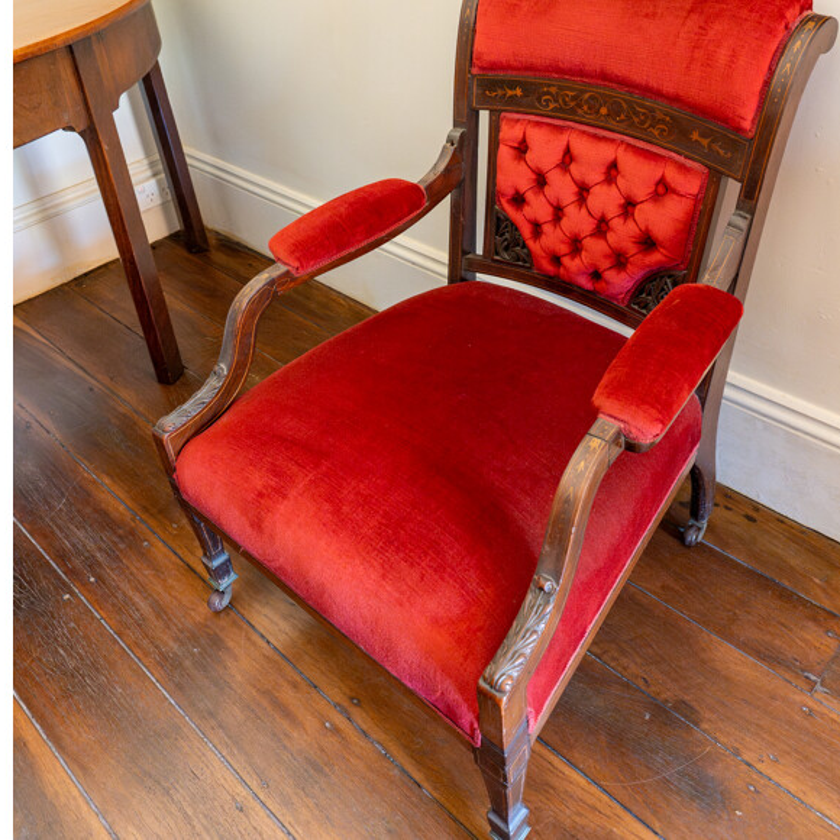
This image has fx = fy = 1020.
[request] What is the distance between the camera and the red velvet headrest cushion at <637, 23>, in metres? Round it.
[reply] 1.35 m.
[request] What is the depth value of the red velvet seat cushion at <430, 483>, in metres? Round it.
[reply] 1.32 m.
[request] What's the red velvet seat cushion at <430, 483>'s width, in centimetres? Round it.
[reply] 57 cm.
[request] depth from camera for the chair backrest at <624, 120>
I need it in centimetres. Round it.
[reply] 142 cm.
